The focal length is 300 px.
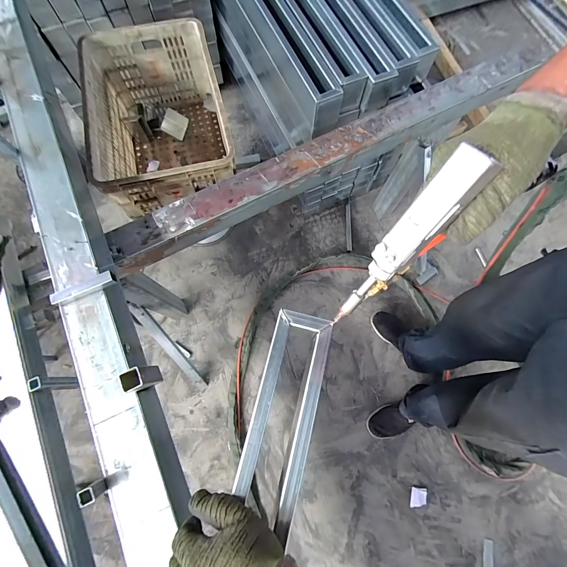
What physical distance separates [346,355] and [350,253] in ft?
1.46

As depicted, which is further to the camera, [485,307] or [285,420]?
[285,420]

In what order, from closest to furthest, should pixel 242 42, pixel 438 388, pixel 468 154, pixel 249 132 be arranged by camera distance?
pixel 468 154, pixel 438 388, pixel 242 42, pixel 249 132

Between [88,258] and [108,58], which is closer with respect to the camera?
[88,258]

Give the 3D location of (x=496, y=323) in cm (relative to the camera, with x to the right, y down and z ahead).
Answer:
(49.7, 9.4, 69.0)

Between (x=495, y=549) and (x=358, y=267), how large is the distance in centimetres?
111.9

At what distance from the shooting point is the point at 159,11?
1133 mm

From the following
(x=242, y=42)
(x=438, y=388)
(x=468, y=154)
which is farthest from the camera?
(x=242, y=42)

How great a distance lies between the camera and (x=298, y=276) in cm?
129.2

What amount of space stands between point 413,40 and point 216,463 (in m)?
1.50

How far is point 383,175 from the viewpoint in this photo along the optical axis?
128.2cm

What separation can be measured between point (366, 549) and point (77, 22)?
2124 mm

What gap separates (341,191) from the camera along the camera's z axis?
1295mm

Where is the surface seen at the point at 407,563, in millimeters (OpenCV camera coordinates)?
(424, 957, 1008)

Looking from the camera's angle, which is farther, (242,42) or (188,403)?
(242,42)

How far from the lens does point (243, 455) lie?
0.37 metres

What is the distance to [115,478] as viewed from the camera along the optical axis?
441 mm

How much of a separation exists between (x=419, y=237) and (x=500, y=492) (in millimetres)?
1309

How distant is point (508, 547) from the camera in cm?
103.2

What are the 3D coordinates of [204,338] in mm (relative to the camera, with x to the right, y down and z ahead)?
(-330, 228, 1224)

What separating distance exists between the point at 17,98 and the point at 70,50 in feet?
2.42

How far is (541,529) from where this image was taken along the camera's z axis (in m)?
1.05

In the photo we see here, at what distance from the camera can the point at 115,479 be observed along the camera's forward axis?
0.44 metres
